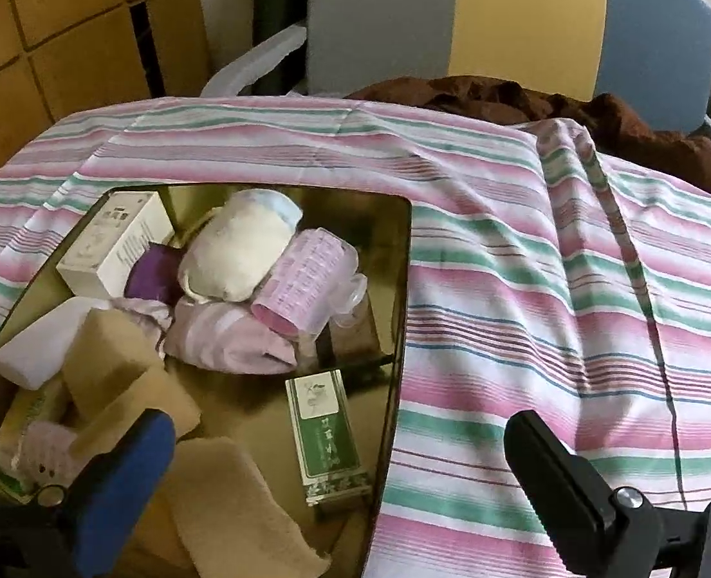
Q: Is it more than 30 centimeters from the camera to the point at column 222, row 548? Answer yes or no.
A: no
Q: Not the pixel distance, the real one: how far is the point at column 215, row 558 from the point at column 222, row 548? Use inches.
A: around 0.2 inches
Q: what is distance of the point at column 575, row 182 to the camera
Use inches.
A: around 14.9 inches
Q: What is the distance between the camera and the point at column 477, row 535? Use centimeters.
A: around 17.7 centimeters
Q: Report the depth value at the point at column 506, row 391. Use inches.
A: around 9.1 inches
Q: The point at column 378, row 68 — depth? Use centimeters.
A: around 90.7 centimeters
